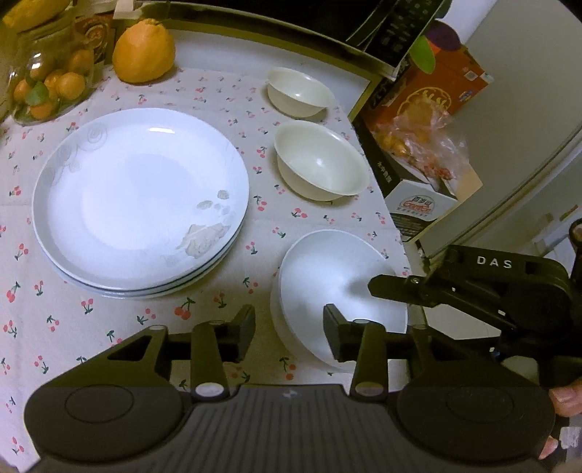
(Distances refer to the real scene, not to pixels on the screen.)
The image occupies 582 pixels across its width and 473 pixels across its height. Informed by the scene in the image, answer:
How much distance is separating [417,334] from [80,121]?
35.7 cm

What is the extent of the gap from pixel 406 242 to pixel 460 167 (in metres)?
0.319

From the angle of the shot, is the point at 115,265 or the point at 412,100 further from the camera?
the point at 412,100

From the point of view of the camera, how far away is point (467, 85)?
1.574 ft

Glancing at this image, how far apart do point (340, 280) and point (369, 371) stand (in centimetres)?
14.6

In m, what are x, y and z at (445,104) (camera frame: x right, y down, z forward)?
(0.421, -0.379, 0.561)

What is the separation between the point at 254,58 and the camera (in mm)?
371

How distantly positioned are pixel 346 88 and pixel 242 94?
22.5cm

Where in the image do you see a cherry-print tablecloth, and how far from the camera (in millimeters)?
(109, 320), 153 millimeters

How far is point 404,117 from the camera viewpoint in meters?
0.581

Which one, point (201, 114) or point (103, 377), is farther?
point (201, 114)

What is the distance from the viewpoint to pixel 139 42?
0.228 m

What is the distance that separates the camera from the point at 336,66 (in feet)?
1.335

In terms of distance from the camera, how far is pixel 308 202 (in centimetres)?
28.4

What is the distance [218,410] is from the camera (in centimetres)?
5.1

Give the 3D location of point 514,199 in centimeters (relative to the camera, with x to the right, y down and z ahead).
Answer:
(56.6, -11.7, 49.1)

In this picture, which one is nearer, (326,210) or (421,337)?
(421,337)

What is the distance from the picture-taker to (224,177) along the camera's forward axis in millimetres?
213
